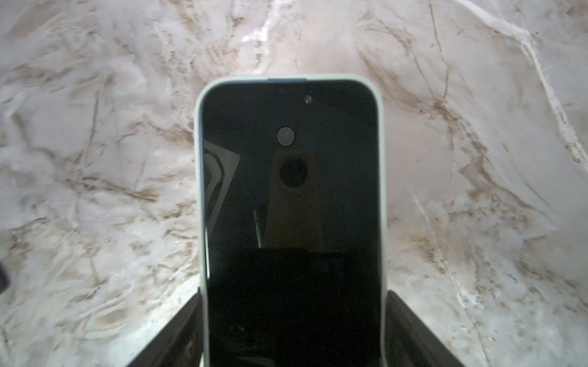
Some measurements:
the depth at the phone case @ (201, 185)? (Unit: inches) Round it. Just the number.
4
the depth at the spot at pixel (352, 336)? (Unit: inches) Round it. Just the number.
4
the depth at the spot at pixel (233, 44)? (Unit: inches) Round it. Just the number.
9
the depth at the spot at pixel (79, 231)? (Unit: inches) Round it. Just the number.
8
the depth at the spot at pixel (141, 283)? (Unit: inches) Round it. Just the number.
8
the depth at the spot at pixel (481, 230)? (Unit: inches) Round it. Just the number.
7
